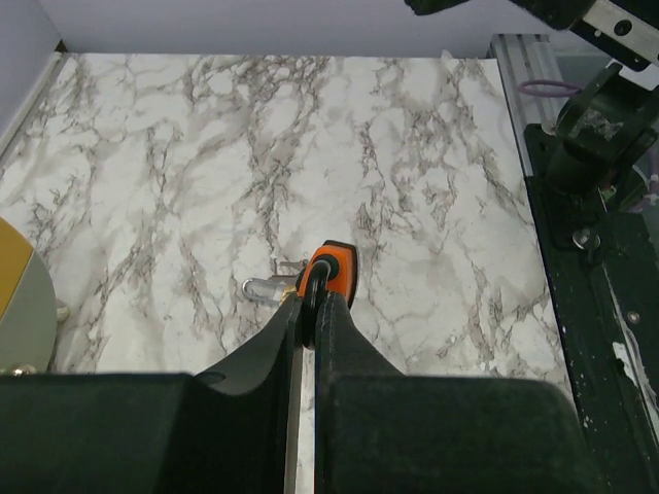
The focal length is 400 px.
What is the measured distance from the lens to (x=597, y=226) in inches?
18.39

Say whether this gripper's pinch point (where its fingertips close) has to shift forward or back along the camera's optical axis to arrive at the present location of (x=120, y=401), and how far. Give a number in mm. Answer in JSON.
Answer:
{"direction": "back", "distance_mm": 117}

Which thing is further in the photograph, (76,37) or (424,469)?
(76,37)

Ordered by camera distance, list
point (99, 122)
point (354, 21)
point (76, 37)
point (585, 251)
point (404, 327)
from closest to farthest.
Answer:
1. point (404, 327)
2. point (585, 251)
3. point (99, 122)
4. point (354, 21)
5. point (76, 37)

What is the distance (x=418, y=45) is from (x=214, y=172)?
1.331 feet

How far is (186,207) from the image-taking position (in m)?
0.507

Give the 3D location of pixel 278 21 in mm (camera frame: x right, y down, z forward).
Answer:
(-89, -377, 652)

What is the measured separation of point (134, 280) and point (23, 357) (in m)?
0.128

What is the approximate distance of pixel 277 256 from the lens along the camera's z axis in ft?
1.539

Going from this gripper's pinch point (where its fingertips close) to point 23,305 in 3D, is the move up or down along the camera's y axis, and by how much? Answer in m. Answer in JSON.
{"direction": "down", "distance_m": 0.029}

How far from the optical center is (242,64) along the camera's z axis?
64.7cm

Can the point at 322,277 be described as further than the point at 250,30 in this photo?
No

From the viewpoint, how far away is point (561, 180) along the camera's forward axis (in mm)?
479

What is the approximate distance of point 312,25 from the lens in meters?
0.653

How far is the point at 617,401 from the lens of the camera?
1.255 feet

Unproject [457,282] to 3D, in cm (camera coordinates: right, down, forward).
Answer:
(13.8, 3.3, 44.9)

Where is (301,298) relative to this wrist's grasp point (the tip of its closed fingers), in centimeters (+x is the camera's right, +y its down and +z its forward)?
(-0.4, -0.3, -1.3)

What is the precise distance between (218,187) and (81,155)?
8.29 inches

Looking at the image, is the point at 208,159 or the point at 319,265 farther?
the point at 208,159

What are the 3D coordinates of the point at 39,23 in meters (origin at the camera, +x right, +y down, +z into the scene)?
(-0.482, -0.376, 0.656)

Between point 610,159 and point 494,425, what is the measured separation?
0.471 m

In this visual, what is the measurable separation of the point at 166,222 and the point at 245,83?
267 mm

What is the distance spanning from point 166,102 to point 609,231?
624mm

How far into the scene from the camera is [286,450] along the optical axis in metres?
0.059

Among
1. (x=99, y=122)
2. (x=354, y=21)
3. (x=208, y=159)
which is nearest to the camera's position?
(x=208, y=159)

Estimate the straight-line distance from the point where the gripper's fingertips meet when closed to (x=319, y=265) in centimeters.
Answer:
1.7

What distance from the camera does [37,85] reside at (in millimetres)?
635
